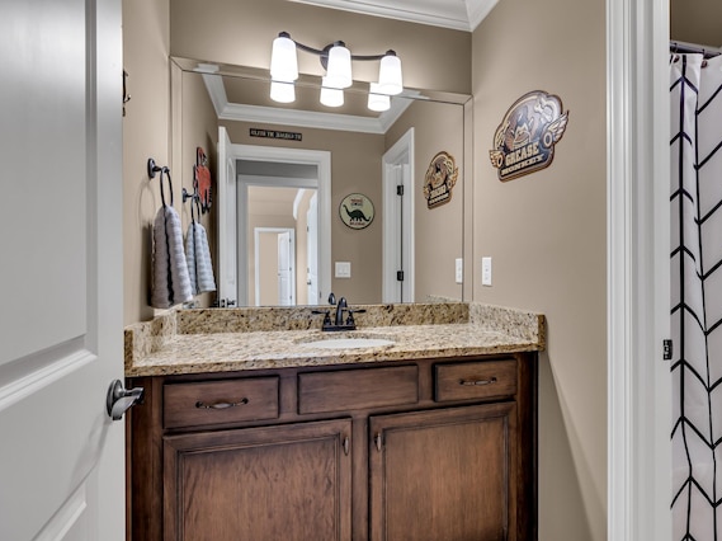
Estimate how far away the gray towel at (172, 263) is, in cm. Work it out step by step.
Edges: (169, 204), (169, 307)
Physical span ≈ 34.7 cm
Apparent span = 307 - 204 = 103 px
Focal length ≈ 410 px
Depth = focal length · physical span / apparent span = 410 · 34.7 / 103 = 138.1 cm
